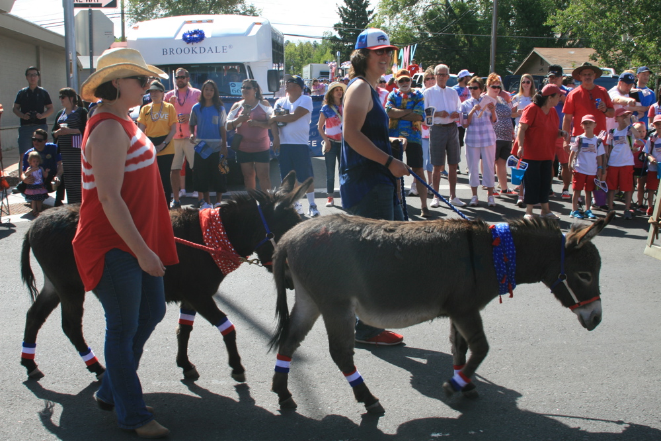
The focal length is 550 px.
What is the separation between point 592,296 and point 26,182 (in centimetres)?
800

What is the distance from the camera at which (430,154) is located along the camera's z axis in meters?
9.23

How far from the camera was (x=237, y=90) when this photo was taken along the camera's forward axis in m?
12.7

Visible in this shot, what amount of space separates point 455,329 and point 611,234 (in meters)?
5.08

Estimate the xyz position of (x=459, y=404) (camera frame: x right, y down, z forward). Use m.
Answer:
(0.81, 1.15, 3.41)

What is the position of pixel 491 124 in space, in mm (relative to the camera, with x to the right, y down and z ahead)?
(2725, -1617, 9234)

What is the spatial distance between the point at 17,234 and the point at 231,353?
17.3ft

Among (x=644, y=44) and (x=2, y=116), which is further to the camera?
(x=644, y=44)

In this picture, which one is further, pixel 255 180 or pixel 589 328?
pixel 255 180

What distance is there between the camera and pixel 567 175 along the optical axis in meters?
9.80

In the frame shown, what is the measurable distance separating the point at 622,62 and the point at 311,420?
2516 cm

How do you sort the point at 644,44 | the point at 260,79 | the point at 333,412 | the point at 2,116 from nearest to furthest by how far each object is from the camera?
the point at 333,412 → the point at 260,79 → the point at 2,116 → the point at 644,44

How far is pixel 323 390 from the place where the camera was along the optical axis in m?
3.60

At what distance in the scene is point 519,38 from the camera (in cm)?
5069

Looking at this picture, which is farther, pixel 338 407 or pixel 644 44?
pixel 644 44

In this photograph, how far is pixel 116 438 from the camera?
3053mm

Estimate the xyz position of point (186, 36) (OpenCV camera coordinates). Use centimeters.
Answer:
(-338, -430, 1275)

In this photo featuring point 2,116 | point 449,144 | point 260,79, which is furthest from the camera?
point 2,116

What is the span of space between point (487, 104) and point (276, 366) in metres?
7.08

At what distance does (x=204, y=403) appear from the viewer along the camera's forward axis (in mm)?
3455

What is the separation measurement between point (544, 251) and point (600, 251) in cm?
390

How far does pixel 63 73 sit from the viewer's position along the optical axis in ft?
82.9

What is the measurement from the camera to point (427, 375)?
12.5ft
